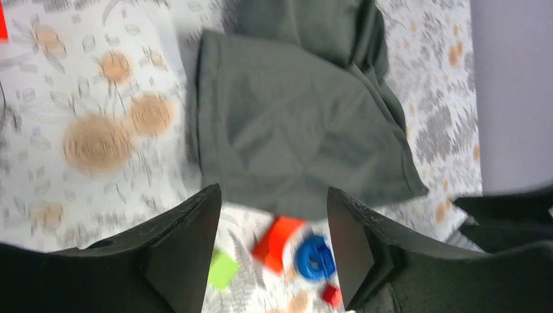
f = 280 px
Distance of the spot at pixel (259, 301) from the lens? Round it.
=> Roughly 28 cm from the viewpoint.
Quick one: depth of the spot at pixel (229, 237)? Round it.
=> Close to 25 cm.
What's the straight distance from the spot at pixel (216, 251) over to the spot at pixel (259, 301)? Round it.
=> About 9 cm, straight-line.
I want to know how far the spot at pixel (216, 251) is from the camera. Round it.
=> About 23 cm from the camera.
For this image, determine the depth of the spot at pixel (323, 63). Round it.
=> Its depth is about 25 cm.
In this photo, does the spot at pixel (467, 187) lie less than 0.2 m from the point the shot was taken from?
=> no
